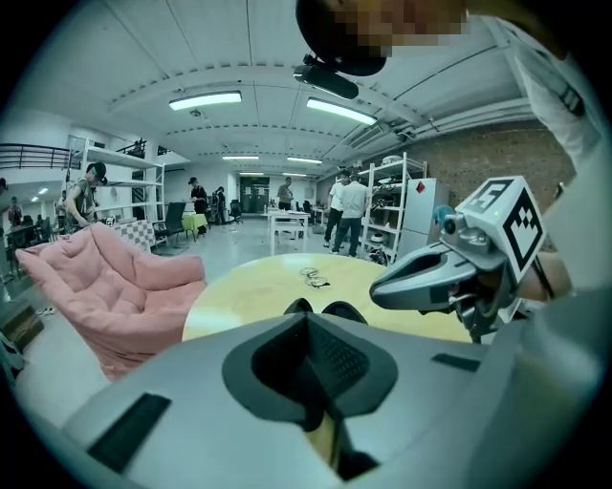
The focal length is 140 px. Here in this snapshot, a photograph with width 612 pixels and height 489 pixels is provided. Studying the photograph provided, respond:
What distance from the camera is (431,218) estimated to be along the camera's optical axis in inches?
68.29

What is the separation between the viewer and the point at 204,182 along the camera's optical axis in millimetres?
4726

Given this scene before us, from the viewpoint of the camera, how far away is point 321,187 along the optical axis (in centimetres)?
554.0

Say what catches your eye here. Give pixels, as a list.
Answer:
- case (340, 309)
- pink beanbag (106, 287)

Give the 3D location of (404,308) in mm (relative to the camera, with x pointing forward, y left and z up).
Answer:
(121, -101, -67)

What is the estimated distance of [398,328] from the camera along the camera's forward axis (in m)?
0.214

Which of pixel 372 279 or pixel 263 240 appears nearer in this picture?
pixel 372 279

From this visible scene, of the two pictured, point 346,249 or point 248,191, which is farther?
point 248,191

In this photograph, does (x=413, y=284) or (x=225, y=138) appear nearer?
(x=413, y=284)

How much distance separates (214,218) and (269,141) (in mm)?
3520

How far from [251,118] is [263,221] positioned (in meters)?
3.923

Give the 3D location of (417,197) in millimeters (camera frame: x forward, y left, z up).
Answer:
(1918, -1837, 741)

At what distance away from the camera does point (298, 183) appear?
5.615m

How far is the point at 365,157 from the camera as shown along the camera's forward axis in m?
3.837

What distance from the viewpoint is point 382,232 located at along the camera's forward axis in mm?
3089

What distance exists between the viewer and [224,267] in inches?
79.68

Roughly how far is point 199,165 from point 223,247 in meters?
4.230

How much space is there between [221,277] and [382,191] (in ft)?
11.152
